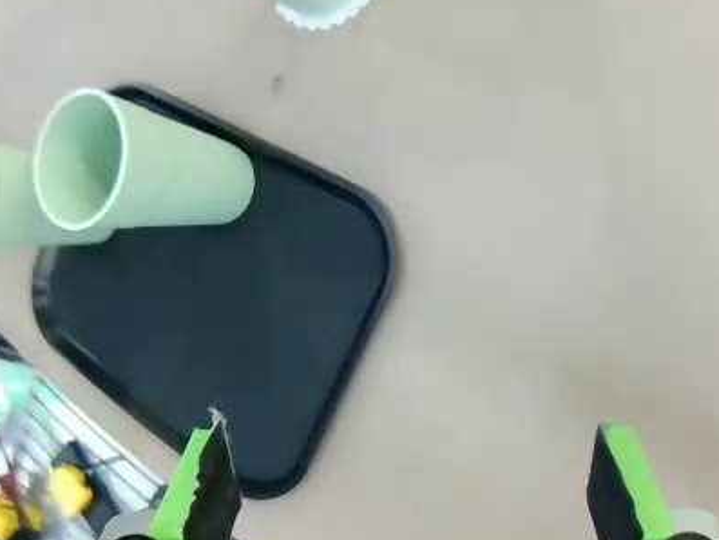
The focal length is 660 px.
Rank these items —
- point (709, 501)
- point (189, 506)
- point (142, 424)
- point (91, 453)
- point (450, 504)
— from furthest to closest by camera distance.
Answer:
point (91, 453)
point (142, 424)
point (450, 504)
point (709, 501)
point (189, 506)

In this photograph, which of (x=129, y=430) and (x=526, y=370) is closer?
(x=526, y=370)

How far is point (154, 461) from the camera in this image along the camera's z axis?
1.832 ft

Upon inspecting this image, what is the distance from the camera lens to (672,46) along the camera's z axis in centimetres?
38.8

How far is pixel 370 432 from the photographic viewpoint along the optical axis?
478 mm

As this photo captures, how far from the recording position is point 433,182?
455 millimetres

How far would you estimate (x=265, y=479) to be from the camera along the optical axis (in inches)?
20.13

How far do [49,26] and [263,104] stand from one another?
30.1 centimetres

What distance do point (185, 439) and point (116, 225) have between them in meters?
0.223

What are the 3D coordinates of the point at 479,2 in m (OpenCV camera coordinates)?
(0.084, -0.192, 0.439)

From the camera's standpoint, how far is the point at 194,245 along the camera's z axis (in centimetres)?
53.3

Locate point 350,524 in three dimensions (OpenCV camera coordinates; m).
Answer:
(-0.009, 0.198, 0.486)

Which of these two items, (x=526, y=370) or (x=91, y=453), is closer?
(x=526, y=370)

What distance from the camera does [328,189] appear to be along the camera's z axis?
0.481 m

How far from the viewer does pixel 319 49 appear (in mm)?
488

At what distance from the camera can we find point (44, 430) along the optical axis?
822 mm

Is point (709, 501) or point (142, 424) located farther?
point (142, 424)

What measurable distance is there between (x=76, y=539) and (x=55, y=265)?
0.444m

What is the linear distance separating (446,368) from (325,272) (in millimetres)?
114

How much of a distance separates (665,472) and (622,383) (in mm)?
70

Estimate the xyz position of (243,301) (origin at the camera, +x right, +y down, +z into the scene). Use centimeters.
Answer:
(-9.2, 2.5, 51.5)

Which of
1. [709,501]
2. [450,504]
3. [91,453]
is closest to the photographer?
[709,501]
